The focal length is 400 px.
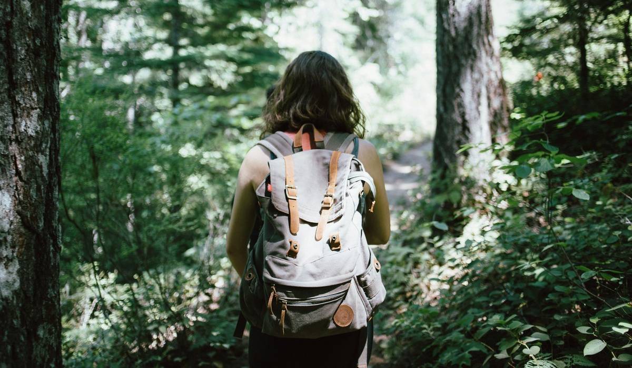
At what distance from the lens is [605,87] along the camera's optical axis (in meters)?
3.87

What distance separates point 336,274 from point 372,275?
0.67 ft

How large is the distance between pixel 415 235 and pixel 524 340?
229cm

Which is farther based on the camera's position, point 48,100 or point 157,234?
point 157,234

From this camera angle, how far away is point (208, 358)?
352 cm

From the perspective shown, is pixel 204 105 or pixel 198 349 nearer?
pixel 198 349

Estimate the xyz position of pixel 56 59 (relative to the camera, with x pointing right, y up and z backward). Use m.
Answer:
(-1.15, 0.56, -1.79)

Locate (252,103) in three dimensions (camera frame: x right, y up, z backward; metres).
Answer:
(-1.46, 1.86, -9.29)

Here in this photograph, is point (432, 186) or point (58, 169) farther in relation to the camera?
point (432, 186)

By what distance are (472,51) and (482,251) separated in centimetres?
218

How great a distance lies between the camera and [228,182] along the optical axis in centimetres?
554

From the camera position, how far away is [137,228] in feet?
12.4

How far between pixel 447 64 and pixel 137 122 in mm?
4750

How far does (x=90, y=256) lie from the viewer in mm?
3107

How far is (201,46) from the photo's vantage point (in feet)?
28.9

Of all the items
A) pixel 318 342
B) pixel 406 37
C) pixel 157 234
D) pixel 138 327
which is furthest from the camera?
pixel 406 37

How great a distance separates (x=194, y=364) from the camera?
11.2ft

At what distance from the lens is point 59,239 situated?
6.04ft

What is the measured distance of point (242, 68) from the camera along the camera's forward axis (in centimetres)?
948

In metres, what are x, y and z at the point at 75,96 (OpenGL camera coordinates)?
(-2.16, 0.78, -3.63)

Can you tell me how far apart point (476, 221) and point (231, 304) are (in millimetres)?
2683

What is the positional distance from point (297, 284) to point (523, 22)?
4485mm

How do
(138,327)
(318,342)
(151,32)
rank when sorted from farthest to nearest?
(151,32) > (138,327) > (318,342)
